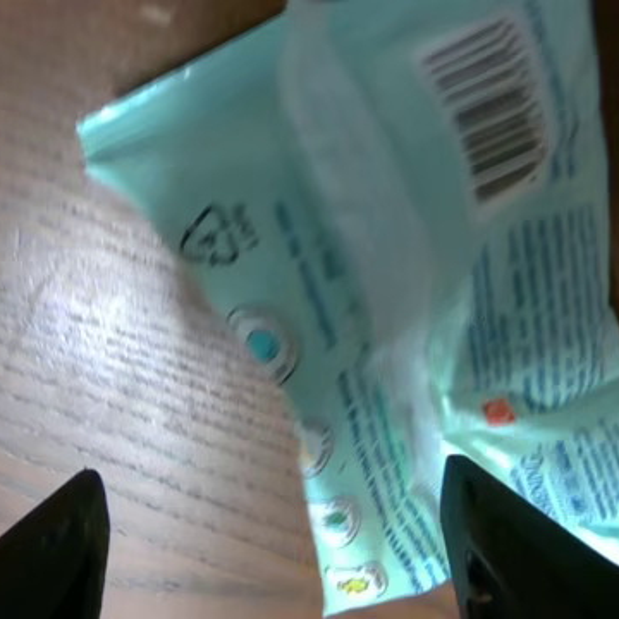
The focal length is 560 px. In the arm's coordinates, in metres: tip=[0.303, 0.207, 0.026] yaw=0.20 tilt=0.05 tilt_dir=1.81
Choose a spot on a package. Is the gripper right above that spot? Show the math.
Package: at (360, 162)
Going straight down, the gripper lands at: (262, 396)
Gap right in the image ≈ 0.016 m
Gap up in the image ≈ 0.056 m
Image right, in the arm's axes = (cos(yaw), sin(yaw)) = (cos(0.20), sin(0.20)) = (0.980, 0.199)
Image up, in the arm's axes = (-sin(yaw), cos(yaw)) = (-0.199, 0.980)
Move = gap right · image right + gap up · image up = 0.016 · (0.980, 0.199) + 0.056 · (-0.199, 0.980) = (0.005, 0.058) m
Target = tip + move = (0.303, 0.207) + (0.005, 0.058) = (0.308, 0.265) m
Length of the move = √(0.005² + 0.058²) = 0.058 m
Lined up (within 0.02 m)? 0.058 ≥ 0.02, so no
